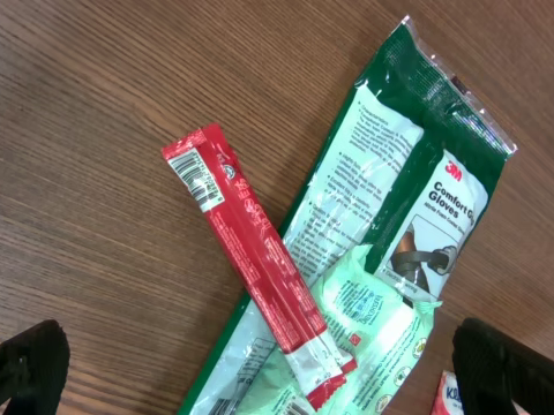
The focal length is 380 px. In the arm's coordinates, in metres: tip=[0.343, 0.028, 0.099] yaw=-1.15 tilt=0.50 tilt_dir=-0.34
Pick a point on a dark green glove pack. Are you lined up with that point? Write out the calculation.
Dark green glove pack: pixel (412, 208)
Going straight down, the gripper lands at: (186, 251)
Error right in the picture ≈ 0.137 m
Error up in the picture ≈ 0.021 m
Picture right, in the arm's axes = (cos(yaw), sin(yaw)) = (cos(-1.15), sin(-1.15)) = (0.408, -0.913)
Picture up, in the arm's axes = (-sin(yaw), cos(yaw)) = (0.913, 0.408)
Move = error right × picture right + error up × picture up = 0.137 × (0.408, -0.913) + 0.021 × (0.913, 0.408) = (0.075, -0.117) m
Target = tip + move = (0.343, 0.028) + (0.075, -0.117) = (0.418, -0.089) m
Length of the move = √(0.075² + (-0.117)²) = 0.139 m
Lined up (within 0.02 m)? 0.139 ≥ 0.02, so no
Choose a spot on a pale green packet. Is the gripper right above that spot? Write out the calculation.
Pale green packet: pixel (365, 334)
Going straight down, the gripper lands at: (186, 251)
Error right in the picture ≈ 0.090 m
Error up in the picture ≈ -0.044 m
Picture right, in the arm's axes = (cos(yaw), sin(yaw)) = (cos(-1.15), sin(-1.15)) = (0.408, -0.913)
Picture up, in the arm's axes = (-sin(yaw), cos(yaw)) = (0.913, 0.408)
Move = error right × picture right + error up × picture up = 0.090 × (0.408, -0.913) + (-0.044) × (0.913, 0.408) = (-0.003, -0.100) m
Target = tip + move = (0.343, 0.028) + (-0.003, -0.100) = (0.340, -0.072) m
Length of the move = √((-0.003)² + (-0.100)²) = 0.100 m
Lined up (within 0.02 m)? 0.100 ≥ 0.02, so no
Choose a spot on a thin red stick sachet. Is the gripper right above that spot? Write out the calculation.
Thin red stick sachet: pixel (251, 265)
Going straight down, the gripper lands at: (186, 251)
Error right in the picture ≈ 0.028 m
Error up in the picture ≈ -0.004 m
Picture right, in the arm's axes = (cos(yaw), sin(yaw)) = (cos(-1.15), sin(-1.15)) = (0.408, -0.913)
Picture up, in the arm's axes = (-sin(yaw), cos(yaw)) = (0.913, 0.408)
Move = error right × picture right + error up × picture up = 0.028 × (0.408, -0.913) + (-0.004) × (0.913, 0.408) = (0.008, -0.027) m
Target = tip + move = (0.343, 0.028) + (0.008, -0.027) = (0.351, 0.001) m
Length of the move = √(0.008² + (-0.027)²) = 0.028 m
Lined up (within 0.02 m)? 0.028 ≥ 0.02, so no
